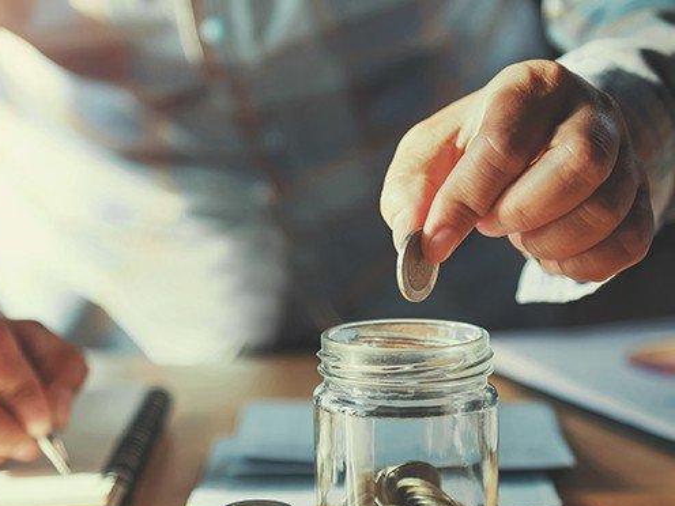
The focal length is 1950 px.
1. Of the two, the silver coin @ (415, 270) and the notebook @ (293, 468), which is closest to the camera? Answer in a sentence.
The silver coin is nearer the lens.
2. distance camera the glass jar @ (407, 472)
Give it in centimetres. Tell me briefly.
About 66.7 cm from the camera.
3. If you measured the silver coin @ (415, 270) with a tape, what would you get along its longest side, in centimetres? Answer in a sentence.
My estimate is 2.4 cm.
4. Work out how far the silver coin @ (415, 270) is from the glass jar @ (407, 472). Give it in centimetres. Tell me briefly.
Around 7.3 cm, point to point.
